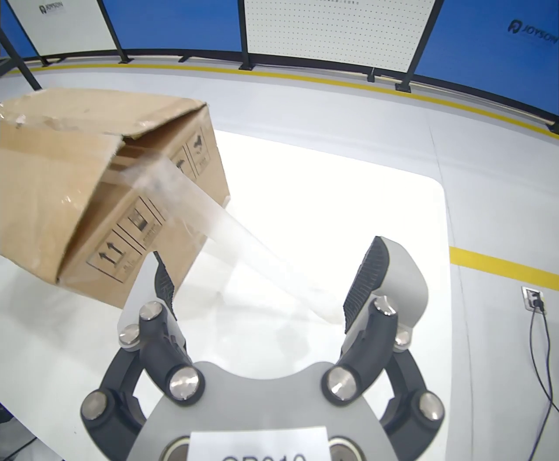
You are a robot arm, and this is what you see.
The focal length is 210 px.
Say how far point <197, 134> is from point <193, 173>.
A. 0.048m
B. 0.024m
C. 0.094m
A.
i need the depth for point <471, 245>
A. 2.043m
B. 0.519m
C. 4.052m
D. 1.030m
D.
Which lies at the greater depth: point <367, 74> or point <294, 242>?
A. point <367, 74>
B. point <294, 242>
A.
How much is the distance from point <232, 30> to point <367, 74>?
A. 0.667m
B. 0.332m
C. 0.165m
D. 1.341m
D.
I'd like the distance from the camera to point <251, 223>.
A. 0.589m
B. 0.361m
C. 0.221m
B.
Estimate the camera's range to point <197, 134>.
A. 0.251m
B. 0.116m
A.
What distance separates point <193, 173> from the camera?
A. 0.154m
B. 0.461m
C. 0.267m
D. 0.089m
C.
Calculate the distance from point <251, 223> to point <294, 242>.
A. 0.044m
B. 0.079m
B.
